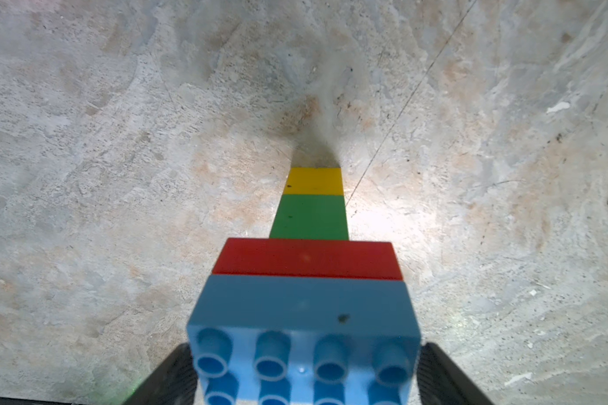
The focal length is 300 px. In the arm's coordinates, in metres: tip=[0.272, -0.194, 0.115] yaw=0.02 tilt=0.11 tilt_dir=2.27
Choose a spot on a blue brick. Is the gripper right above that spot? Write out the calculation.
Blue brick: at (342, 324)
Where the gripper would land: (306, 354)
Offset right in the picture ≈ 0.010 m
Offset up in the picture ≈ 0.021 m
Picture right, in the arm's axes = (cos(yaw), sin(yaw)) = (cos(0.02), sin(0.02)) = (1.000, 0.020)
Picture up, in the arm's axes = (-sin(yaw), cos(yaw)) = (-0.020, 1.000)
Move = offset right · picture right + offset up · picture up = 0.010 · (1.000, 0.020) + 0.021 · (-0.020, 1.000) = (0.010, 0.021) m
Target = tip + move = (0.272, -0.194) + (0.010, 0.021) = (0.282, -0.173) m
Length of the move = √(0.010² + 0.021²) = 0.023 m
Lined up (within 0.02 m)? 0.023 ≥ 0.02, so no
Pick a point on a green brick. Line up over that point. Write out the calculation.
Green brick: at (309, 216)
Where the gripper would land: (306, 354)
Offset right in the picture ≈ -0.002 m
Offset up in the picture ≈ 0.021 m
Picture right, in the arm's axes = (cos(yaw), sin(yaw)) = (cos(0.02), sin(0.02)) = (1.000, 0.020)
Picture up, in the arm's axes = (-sin(yaw), cos(yaw)) = (-0.020, 1.000)
Move = offset right · picture right + offset up · picture up = -0.002 · (1.000, 0.020) + 0.021 · (-0.020, 1.000) = (-0.002, 0.021) m
Target = tip + move = (0.272, -0.194) + (-0.002, 0.021) = (0.270, -0.173) m
Length of the move = √((-0.002)² + 0.021²) = 0.021 m
Already lined up (within 0.02 m)? 0.021 ≥ 0.02, so no
